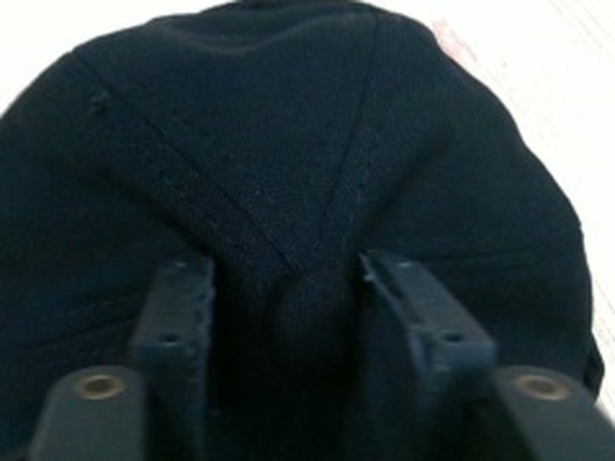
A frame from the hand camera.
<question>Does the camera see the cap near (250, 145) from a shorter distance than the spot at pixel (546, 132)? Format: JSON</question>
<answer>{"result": true}</answer>
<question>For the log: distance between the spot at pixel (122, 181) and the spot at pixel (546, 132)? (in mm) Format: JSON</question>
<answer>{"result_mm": 168}</answer>
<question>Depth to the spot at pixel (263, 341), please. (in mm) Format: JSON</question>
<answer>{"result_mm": 97}</answer>
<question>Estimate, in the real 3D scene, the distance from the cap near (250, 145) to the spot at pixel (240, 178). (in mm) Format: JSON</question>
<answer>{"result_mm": 8}</answer>
